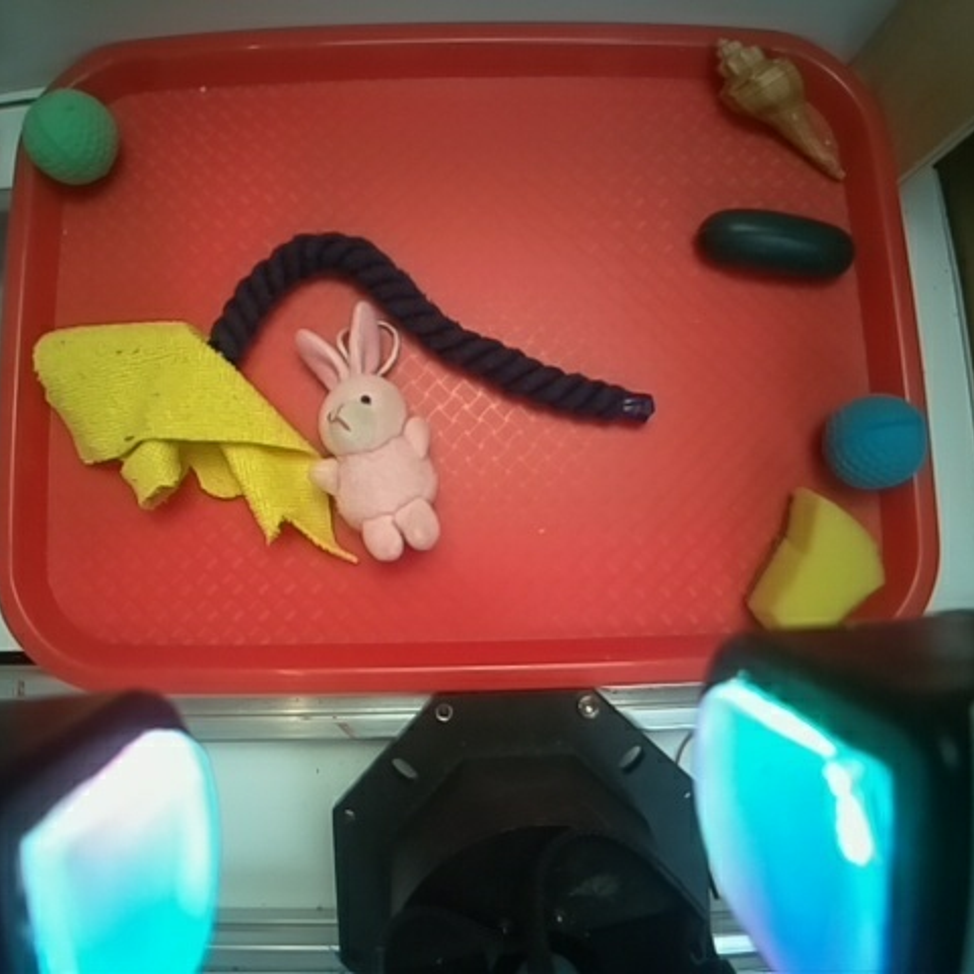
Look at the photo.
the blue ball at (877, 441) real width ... 4 centimeters
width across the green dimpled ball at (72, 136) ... 4 centimeters
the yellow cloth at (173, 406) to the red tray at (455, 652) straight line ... 16 centimeters
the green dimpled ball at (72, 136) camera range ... 29 centimeters
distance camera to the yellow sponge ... 28 centimeters
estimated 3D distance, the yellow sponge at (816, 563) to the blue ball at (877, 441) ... 6 centimeters
